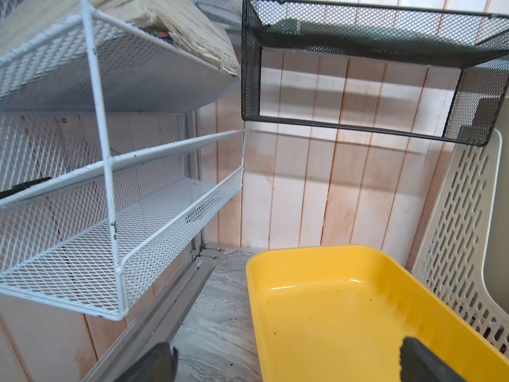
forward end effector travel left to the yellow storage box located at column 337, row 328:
17 cm
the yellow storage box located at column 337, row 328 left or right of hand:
right
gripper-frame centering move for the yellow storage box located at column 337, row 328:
right by 7 cm; down by 20 cm
